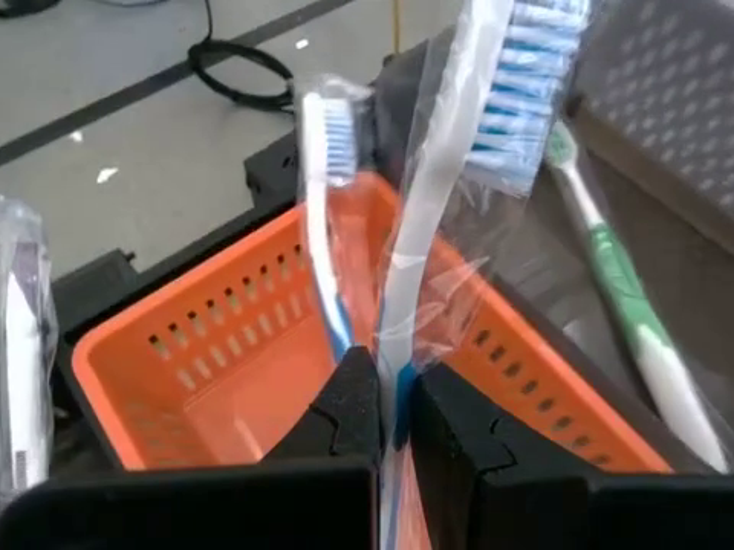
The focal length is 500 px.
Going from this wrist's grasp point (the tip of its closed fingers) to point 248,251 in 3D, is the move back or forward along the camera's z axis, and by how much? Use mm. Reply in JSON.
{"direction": "forward", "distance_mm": 47}

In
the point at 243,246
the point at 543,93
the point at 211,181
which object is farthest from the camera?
the point at 211,181

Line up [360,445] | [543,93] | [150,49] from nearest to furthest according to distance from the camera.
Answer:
[360,445] < [543,93] < [150,49]

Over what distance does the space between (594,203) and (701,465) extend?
121mm

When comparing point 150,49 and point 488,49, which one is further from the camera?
point 150,49

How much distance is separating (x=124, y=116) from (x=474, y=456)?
5.095 feet

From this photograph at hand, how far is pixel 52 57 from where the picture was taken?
1.47 meters

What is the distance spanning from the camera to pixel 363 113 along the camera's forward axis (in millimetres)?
163

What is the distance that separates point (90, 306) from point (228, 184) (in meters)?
1.18

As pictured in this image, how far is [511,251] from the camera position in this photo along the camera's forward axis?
228mm

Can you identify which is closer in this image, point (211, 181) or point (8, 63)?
point (211, 181)

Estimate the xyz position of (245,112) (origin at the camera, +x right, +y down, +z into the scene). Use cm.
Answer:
(-34.5, -46.1, 139.0)

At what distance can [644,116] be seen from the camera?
238 mm

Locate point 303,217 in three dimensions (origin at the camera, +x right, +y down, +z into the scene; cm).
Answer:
(-2.1, -1.8, 15.9)

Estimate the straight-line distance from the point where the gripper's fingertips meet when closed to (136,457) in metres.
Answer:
0.07

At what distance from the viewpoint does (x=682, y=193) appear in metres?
0.24

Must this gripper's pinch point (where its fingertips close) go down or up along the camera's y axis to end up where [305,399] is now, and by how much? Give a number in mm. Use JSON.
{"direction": "down", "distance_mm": 27}

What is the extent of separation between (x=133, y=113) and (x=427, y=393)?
1.53 m

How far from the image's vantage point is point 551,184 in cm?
24.5

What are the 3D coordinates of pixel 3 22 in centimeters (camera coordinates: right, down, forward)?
(-117.3, -81.7, 154.1)

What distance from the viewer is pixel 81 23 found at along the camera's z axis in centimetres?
154.9

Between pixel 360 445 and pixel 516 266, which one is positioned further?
pixel 516 266

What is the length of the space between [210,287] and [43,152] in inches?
57.12

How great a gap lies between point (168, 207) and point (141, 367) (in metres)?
1.18

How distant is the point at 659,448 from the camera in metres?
0.14

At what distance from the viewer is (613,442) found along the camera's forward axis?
0.14 m

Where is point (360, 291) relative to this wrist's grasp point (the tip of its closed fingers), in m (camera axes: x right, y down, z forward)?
(-0.008, -0.015, 0.054)
